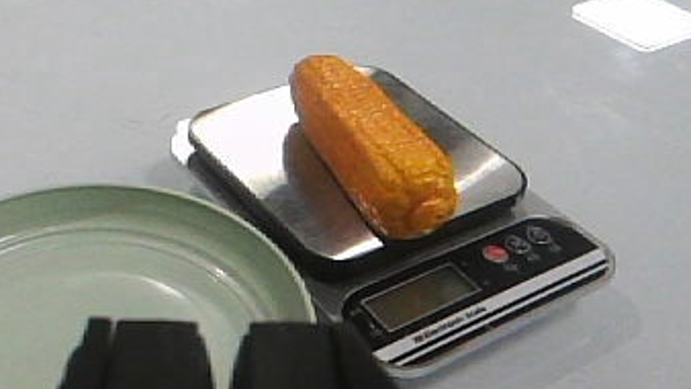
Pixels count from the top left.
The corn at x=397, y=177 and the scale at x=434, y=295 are 2 inches apart.
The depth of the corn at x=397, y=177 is 18 inches.
